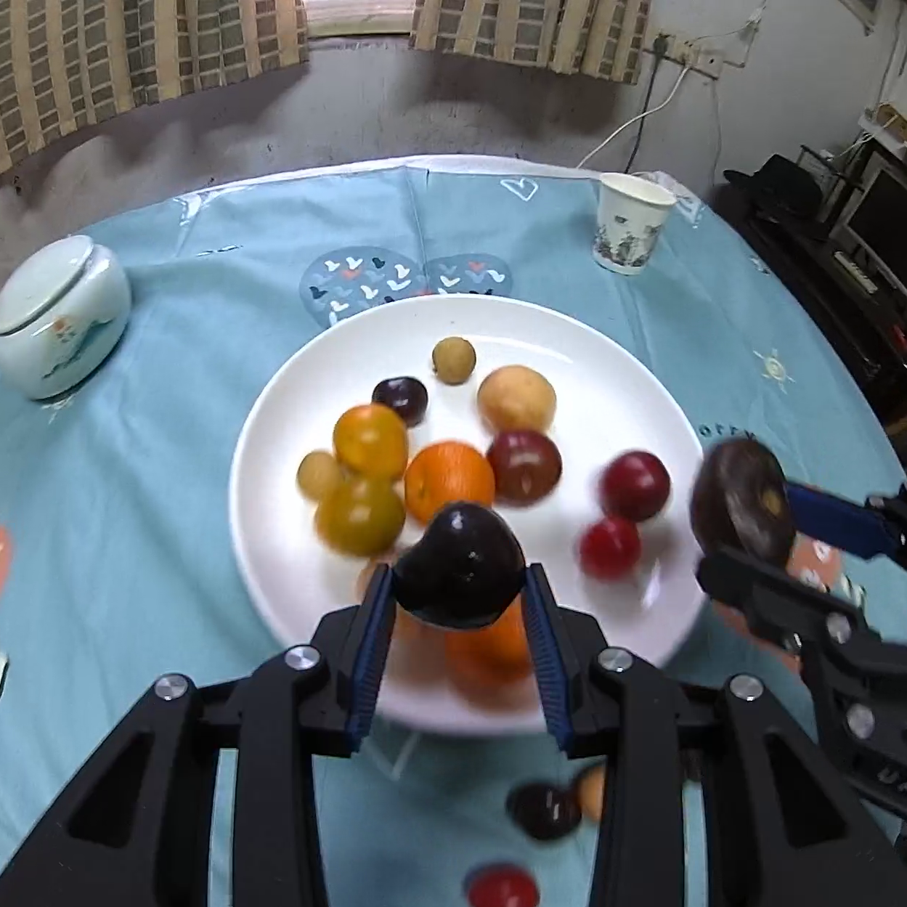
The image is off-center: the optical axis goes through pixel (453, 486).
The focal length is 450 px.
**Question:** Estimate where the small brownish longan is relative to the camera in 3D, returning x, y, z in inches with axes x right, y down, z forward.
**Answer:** (0.0, -2.4, 10.3)

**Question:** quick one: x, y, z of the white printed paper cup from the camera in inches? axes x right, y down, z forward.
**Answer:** (5.9, -8.0, 12.6)

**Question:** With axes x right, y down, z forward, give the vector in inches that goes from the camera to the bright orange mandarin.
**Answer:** (-0.1, 0.4, 7.7)

